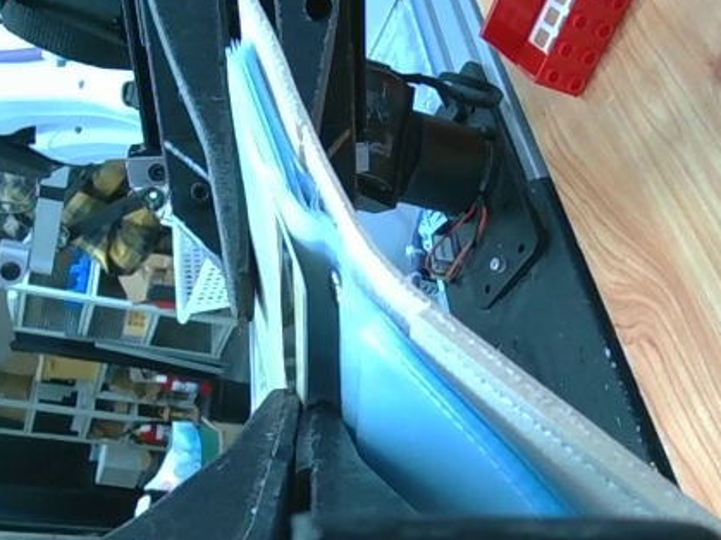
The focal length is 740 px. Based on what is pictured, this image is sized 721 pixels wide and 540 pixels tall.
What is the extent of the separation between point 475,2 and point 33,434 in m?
4.16

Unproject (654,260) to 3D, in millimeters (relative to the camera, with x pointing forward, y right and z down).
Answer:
(370, 145, -4)

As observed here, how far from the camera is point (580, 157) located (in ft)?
1.45

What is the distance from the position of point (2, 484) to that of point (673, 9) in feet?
14.47

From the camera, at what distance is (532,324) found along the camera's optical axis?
449 mm

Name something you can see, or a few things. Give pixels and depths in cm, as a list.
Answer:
- red brick (554,18): 43.9 cm
- credit card (272,288): 15.1 cm

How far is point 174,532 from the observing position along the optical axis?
0.256ft

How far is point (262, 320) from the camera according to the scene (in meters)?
0.17

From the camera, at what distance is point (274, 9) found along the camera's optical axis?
203mm

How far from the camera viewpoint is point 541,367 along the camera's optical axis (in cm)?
43.2

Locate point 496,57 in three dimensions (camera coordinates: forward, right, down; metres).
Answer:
(0.559, 0.100, -0.156)

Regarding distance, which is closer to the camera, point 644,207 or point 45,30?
point 45,30

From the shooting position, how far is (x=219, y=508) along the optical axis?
0.283ft

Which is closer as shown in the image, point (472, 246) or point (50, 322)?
point (472, 246)

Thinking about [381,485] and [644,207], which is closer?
[381,485]

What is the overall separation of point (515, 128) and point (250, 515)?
0.46 meters

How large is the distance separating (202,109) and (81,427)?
443.8 cm

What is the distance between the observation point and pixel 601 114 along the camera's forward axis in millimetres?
432
